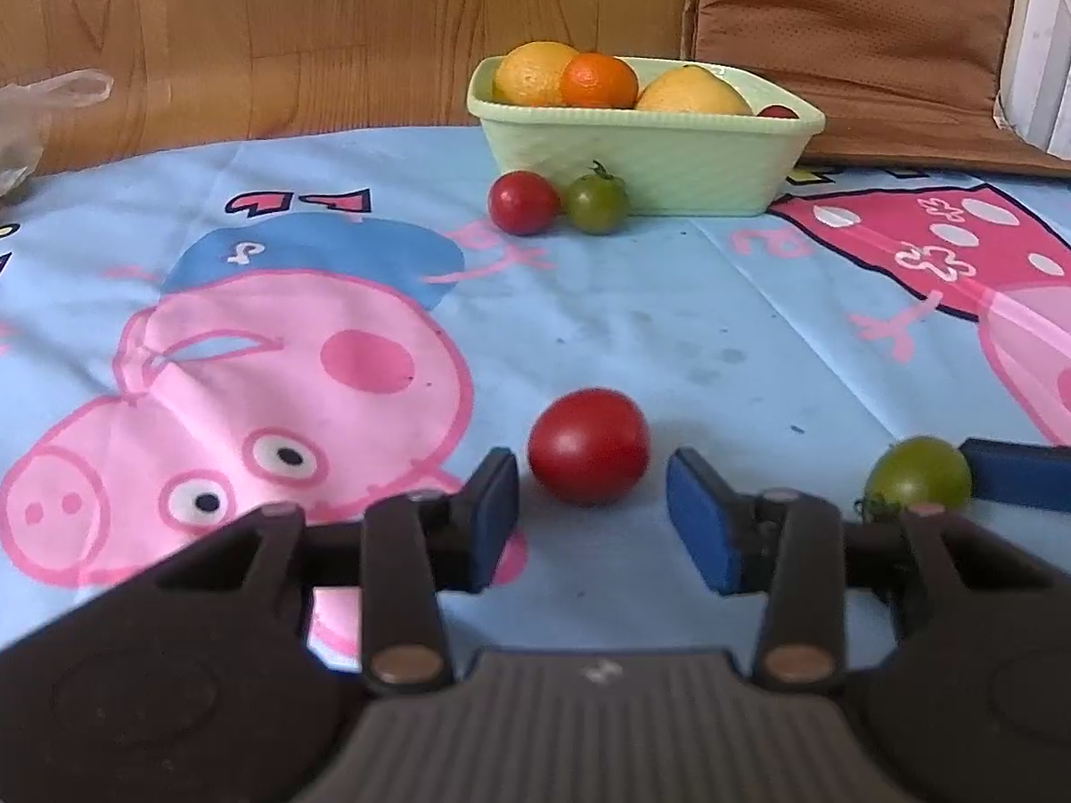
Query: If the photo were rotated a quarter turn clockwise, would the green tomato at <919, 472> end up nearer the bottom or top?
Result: bottom
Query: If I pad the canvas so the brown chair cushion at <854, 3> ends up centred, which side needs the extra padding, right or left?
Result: right
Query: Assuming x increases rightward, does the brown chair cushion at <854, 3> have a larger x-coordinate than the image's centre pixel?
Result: yes
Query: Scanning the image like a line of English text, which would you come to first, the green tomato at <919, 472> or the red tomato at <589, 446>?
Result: the red tomato
